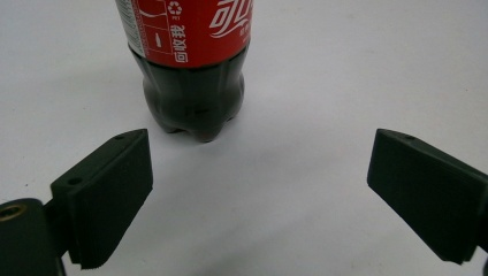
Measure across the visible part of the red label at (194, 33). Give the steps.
Real size ≈ 5.6 cm
Opposite edges: (128, 33), (249, 33)
Apparent size = 249 − 128 = 121 px
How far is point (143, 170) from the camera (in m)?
0.086
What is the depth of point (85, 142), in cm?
15.3
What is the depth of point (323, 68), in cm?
21.5
